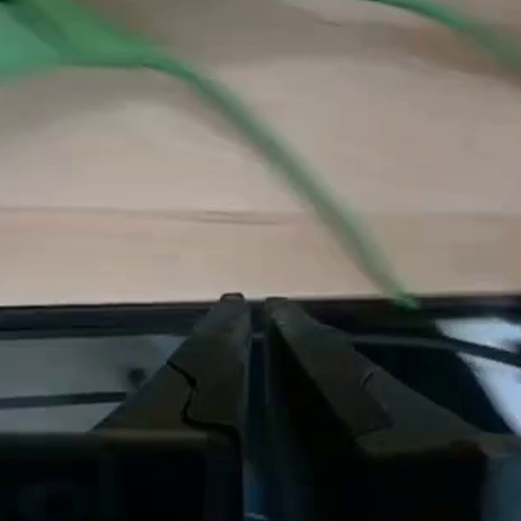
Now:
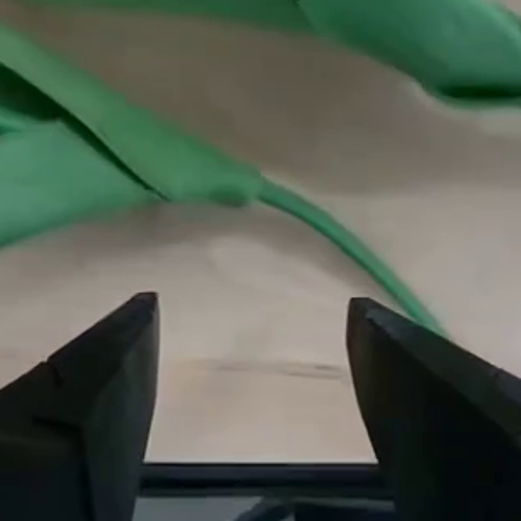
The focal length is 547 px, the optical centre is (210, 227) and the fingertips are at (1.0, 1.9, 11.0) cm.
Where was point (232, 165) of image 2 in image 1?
[134, 38]
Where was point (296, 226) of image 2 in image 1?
[190, 90]
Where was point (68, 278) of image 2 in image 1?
[10, 138]
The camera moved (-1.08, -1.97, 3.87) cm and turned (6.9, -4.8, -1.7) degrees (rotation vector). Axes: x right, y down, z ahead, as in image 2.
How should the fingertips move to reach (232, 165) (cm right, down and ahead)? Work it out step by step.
Match in image 1: (134, 38)
Lens distortion: small
Without the rotation = (134, 38) rotated by (-6.9, 4.8, 1.7) degrees = (187, 109)
Disparity in y = 109 − 165 = -56 px
Pixels from centre = 109 − 227 = -118 px
Depth = (focal length × move down − pixels from centre × move ahead) ÷ disparity = (547 × (-1.97) − (-118) × 3.87) ÷ (-56) = (-1077.59 − (-456.66)) ÷ (-56) = -620.93 ÷ (-56) = 11.1 cm
Right of the camera = (x − centre x) × depth ÷ focal length = (232 − 210) × 11.1 ÷ 547 = 0.4 cm
Down from the camera = (y − centre y) × depth ÷ focal length = (165 − 227) × 11.1 ÷ 547 = -1.3 cm
Offset = (right, down, depth) − fingertips = (0.4, -1.3, 11.1) − (1.0, 1.9, 11.0) = (-0.6, -3.2, 0.1) cm
Between the fingers? no
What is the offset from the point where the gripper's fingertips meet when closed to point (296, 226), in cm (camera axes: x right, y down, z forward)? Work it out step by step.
Match in image 1: (190, 90)
Lens distortion: small
Without the rotation = (190, 90) rotated by (-6.9, 4.8, 1.7) degrees = (239, 158)
Disparity in y = 158 − 226 = -68 px
Pixels from centre = 158 − 227 = -69 px
Depth = (focal length × move down − pixels from centre × move ahead) ÷ disparity = (547 × (-1.97) − (-69) × 3.87) ÷ (-68) = (-1077.59 − (-267.03)) ÷ (-68) = -810.56 ÷ (-68) = 11.9 cm
Right of the camera = (x − centre x) × depth ÷ focal length = (296 − 210) × 11.9 ÷ 547 = 1.9 cm
Down from the camera = (y − centre y) × depth ÷ focal length = (226 − 227) × 11.9 ÷ 547 = 0.0 cm
Offset = (right, down, depth) − fingertips = (1.9, 0.0, 11.9) − (1.0, 1.9, 11.0) = (0.9, -1.9, 0.9) cm
Between the fingers? no
